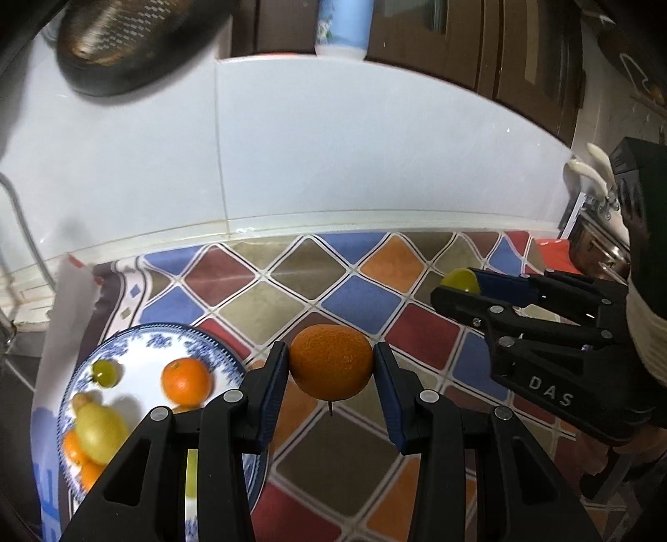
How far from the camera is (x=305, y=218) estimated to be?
293 mm

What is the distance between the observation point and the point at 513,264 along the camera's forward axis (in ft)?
1.131

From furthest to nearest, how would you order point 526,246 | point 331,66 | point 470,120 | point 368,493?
1. point 526,246
2. point 470,120
3. point 331,66
4. point 368,493

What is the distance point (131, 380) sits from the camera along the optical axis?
166 millimetres

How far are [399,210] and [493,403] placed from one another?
9.99 inches

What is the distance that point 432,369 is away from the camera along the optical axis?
0.688 feet

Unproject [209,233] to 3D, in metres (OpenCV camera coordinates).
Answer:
(-0.141, -0.058, 0.270)

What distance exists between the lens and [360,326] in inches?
9.63

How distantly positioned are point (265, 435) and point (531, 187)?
523 mm

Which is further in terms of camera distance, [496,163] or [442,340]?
[496,163]

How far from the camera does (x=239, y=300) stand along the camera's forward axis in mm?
258

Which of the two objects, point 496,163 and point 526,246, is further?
point 526,246

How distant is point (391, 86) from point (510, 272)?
31.8 cm

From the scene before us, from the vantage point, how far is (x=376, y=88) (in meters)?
0.207

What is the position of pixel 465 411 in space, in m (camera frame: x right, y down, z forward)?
(0.046, 0.044, 0.071)

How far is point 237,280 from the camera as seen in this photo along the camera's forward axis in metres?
0.277

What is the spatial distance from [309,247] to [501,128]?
1.070 feet
